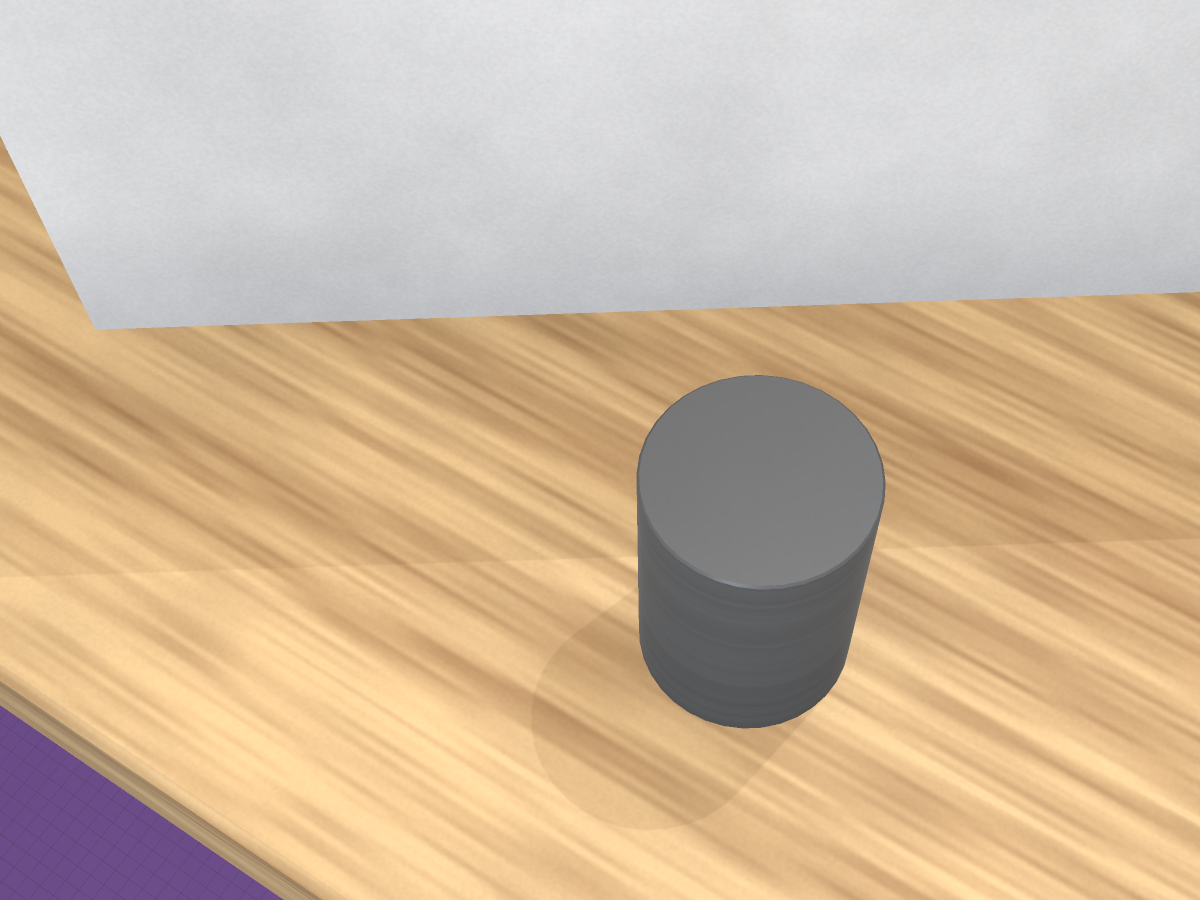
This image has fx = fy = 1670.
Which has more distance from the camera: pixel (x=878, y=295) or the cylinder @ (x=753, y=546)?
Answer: pixel (x=878, y=295)
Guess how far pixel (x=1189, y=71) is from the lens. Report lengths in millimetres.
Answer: 266 millimeters
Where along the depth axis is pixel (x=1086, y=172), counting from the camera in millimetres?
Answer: 286 millimeters
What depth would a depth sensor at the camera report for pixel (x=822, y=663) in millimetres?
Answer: 260 millimeters
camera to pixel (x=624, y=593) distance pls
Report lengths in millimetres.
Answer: 287 millimeters
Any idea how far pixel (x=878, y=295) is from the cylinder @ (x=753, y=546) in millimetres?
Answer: 98 millimeters
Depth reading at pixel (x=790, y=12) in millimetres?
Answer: 253 millimeters
